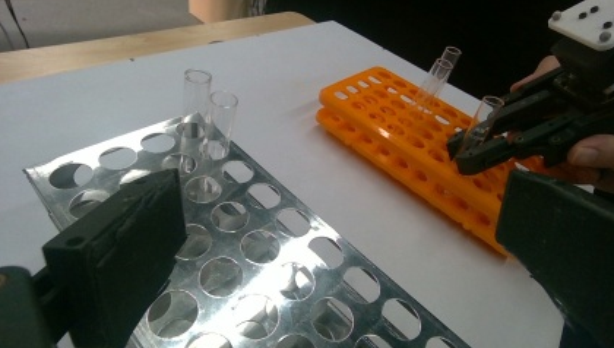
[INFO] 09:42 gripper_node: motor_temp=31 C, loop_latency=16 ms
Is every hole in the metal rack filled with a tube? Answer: No, most of its holes are empty.
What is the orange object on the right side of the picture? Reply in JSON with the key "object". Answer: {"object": "test tube rack"}
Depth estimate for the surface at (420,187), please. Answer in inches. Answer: 11.7 in
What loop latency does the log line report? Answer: 16 ms
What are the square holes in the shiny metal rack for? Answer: The holes are round; they hold tubes.
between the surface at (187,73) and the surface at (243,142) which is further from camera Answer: the surface at (243,142)
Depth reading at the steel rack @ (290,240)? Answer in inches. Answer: 6.3 in
